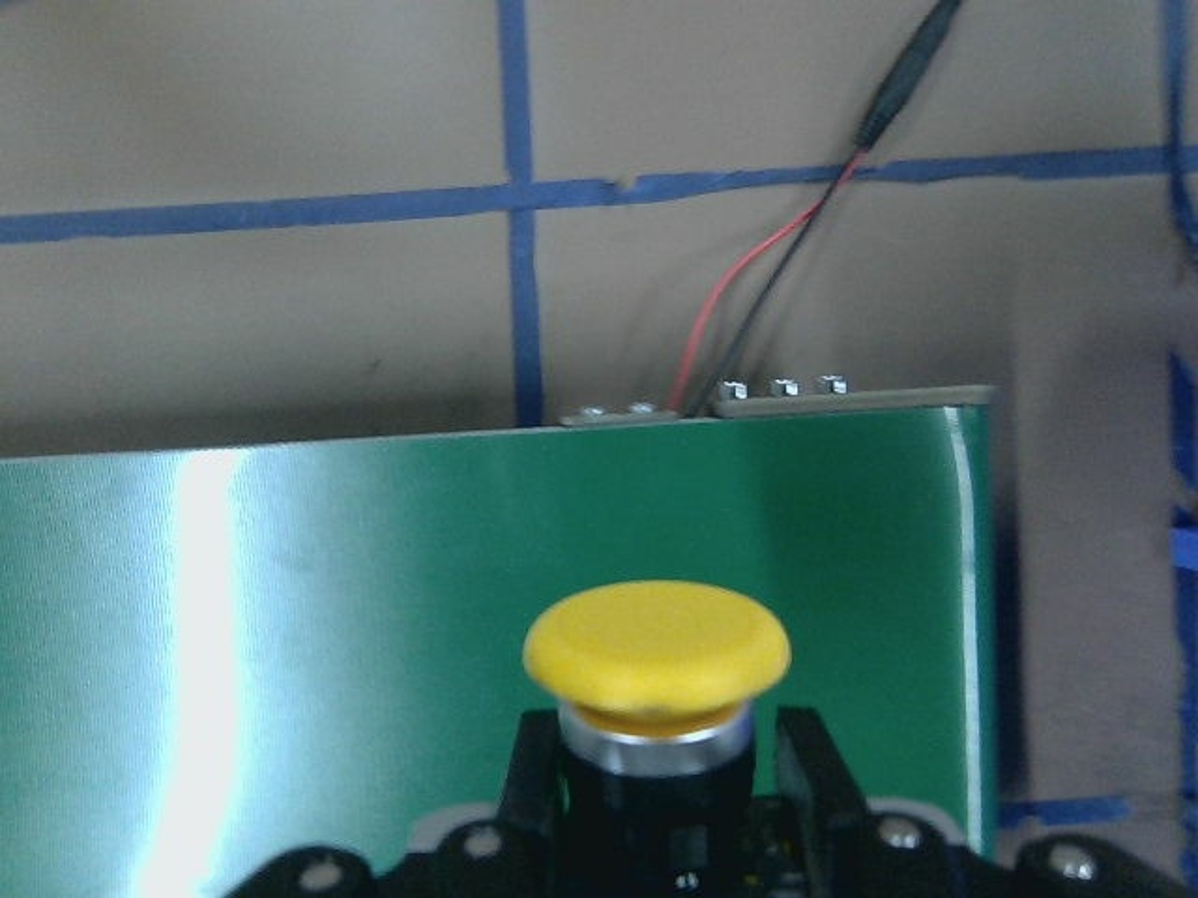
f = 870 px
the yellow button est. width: 0.044 meters.
